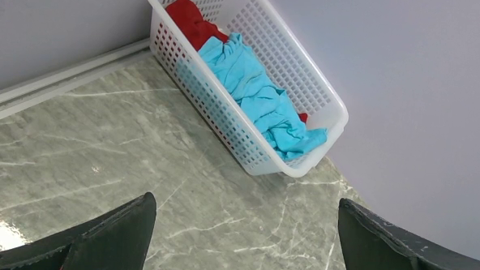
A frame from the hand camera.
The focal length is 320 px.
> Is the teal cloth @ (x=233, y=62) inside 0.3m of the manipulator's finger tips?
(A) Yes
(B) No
(B)
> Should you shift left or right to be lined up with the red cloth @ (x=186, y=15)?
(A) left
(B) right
(A)
